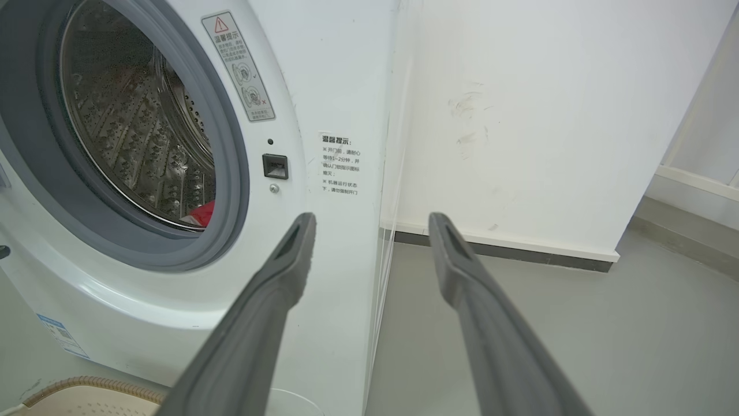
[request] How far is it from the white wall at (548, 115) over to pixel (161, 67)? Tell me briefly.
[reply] Just about 927 millimetres.
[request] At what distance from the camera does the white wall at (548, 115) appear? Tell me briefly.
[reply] Looks like 699 millimetres.
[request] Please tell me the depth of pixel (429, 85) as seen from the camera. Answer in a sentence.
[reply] It's roughly 730 millimetres from the lens.
